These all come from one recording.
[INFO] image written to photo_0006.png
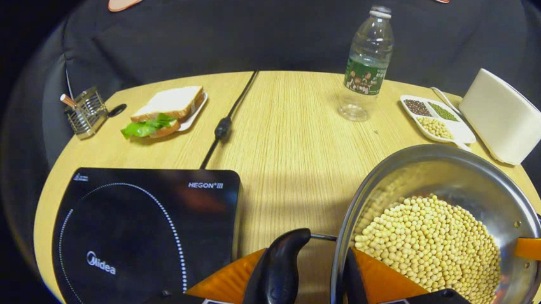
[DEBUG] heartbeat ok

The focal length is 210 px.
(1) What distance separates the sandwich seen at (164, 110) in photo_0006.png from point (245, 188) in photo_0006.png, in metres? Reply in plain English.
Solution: Best guess: 0.189 meters.
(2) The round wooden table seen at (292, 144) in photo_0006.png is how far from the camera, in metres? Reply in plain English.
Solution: 0.264 meters.
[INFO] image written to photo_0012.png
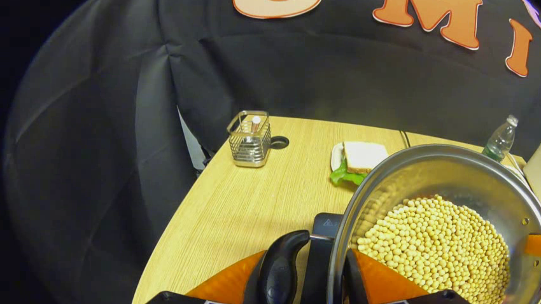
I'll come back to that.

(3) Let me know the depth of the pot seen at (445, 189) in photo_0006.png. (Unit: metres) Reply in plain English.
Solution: 0.168 meters.
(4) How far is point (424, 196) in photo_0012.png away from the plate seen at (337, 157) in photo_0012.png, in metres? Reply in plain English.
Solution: They're about 0.234 meters apart.
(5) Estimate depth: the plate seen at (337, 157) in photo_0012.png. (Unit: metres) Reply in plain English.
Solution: I'd say 0.403 meters.
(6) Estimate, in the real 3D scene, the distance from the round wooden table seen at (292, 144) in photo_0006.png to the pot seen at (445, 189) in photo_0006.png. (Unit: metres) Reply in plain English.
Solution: About 0.208 meters, straight-line.
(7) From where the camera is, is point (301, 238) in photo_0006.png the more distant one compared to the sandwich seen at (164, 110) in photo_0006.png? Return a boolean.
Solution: False
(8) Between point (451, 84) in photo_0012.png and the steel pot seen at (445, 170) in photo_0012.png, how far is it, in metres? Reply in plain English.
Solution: roughly 0.462 meters
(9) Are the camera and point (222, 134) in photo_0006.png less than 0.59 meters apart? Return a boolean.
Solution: True
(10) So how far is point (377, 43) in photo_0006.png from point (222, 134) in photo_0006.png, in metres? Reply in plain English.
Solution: About 0.252 meters.
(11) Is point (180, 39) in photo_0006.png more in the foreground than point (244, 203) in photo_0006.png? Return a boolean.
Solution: False
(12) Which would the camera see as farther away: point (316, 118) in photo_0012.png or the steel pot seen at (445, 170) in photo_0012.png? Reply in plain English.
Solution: Point (316, 118) in photo_0012.png.
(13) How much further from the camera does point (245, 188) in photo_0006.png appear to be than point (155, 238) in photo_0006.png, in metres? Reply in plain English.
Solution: Looks like 0.084 meters.
